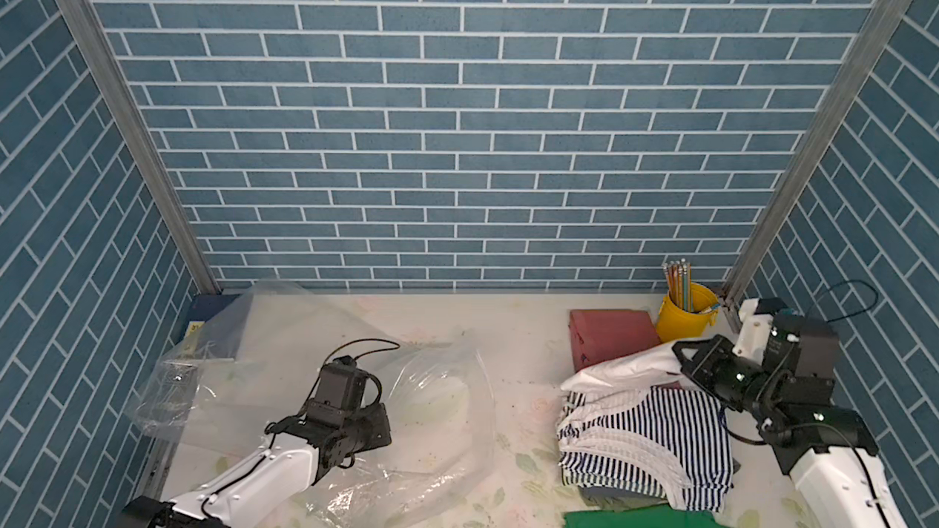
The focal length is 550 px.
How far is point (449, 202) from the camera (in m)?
1.087
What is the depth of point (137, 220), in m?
0.994
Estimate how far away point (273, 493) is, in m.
0.559
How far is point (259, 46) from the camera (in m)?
0.859
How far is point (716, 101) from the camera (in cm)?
93.6
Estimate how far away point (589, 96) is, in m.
0.923
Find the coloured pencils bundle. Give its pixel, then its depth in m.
(678, 272), 1.043 m
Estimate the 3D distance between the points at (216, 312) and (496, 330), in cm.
58.4
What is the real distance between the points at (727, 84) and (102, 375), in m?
1.131
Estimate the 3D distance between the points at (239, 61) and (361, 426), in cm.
61.7
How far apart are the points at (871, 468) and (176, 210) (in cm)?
114.7
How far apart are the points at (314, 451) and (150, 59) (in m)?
0.711
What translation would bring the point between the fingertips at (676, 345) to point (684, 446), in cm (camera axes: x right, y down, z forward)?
6.1, 16.8, 11.5
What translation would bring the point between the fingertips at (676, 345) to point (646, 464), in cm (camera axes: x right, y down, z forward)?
-0.8, 19.5, 10.0
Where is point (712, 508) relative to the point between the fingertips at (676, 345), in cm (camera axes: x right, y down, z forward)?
8.1, 25.5, 6.3
